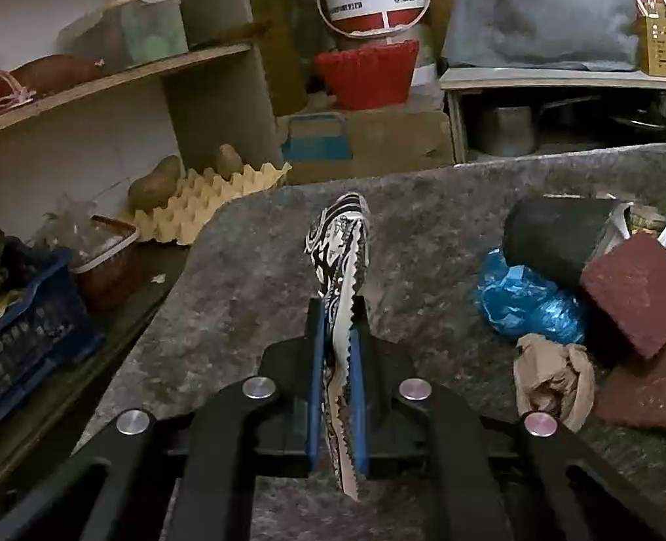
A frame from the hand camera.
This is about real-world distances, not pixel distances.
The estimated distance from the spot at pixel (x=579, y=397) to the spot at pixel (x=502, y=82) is 70.1 cm.
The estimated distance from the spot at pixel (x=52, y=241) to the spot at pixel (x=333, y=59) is 60.3 cm.
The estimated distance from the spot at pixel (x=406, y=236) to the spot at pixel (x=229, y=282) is 15.8 cm.
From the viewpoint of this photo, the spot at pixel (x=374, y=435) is 7.4 cm away.
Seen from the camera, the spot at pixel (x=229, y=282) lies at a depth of 33.9 cm.
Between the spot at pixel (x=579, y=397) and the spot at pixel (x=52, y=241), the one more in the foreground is the spot at pixel (x=579, y=397).
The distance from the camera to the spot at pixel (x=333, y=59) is 71.7 cm.
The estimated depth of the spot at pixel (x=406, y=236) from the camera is 34.9 cm.
